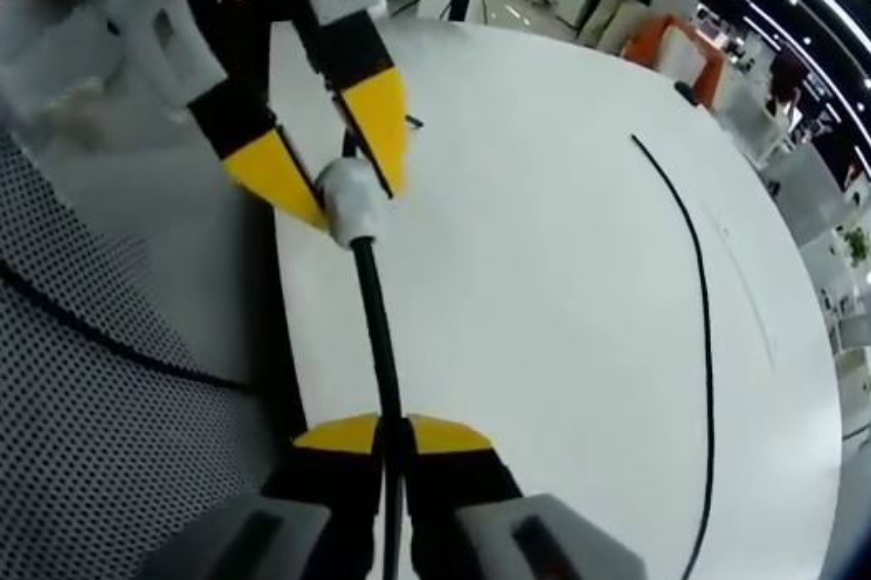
Test: the gland seen at (352, 202) width greater than 1 cm?
(A) No
(B) Yes
B
